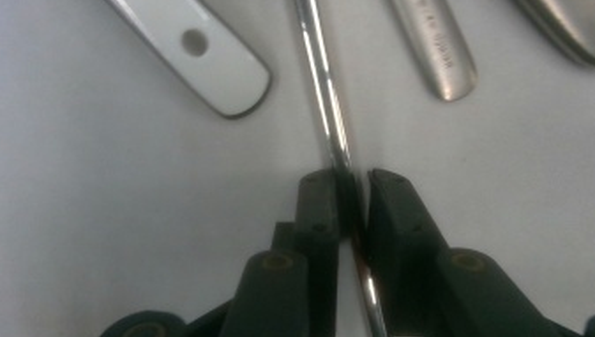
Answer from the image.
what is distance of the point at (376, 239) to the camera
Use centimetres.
8.3 cm
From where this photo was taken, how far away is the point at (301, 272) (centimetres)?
6.3 cm
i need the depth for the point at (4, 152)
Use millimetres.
104 mm
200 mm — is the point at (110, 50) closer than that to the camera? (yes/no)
yes
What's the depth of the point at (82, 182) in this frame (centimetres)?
10.6 cm
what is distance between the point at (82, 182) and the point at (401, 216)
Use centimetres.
8.5 cm
